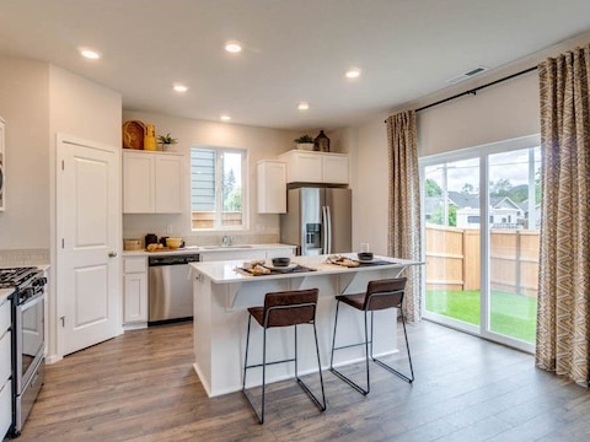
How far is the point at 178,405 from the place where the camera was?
2586mm

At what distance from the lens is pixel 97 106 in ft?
12.5

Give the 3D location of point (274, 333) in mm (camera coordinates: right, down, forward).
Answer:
(-178, 956, 3011)

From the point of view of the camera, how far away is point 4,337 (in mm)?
2027

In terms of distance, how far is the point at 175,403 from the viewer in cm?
262

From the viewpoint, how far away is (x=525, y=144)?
11.7 ft

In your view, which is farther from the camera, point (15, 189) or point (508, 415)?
point (15, 189)

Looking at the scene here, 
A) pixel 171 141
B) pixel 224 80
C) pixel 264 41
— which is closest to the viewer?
pixel 264 41

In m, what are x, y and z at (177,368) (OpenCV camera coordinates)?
(-1.08, 1.36, 3.20)

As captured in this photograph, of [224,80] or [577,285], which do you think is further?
[224,80]

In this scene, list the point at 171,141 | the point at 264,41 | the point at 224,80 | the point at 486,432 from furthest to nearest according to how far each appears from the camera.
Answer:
the point at 171,141 > the point at 224,80 > the point at 264,41 > the point at 486,432

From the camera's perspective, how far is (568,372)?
3.10 m

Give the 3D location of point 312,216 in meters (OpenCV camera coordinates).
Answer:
(0.26, -0.06, 5.37)

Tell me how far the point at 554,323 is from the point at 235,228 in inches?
162

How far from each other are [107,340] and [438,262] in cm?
410

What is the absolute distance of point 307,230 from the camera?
5353mm

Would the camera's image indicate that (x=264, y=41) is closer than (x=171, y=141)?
Yes

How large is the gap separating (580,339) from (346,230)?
10.4ft

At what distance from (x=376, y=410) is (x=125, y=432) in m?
1.71

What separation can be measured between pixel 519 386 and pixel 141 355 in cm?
340

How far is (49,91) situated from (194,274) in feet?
7.43

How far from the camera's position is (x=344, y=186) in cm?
594

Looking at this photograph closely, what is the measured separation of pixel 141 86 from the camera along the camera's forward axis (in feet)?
12.8
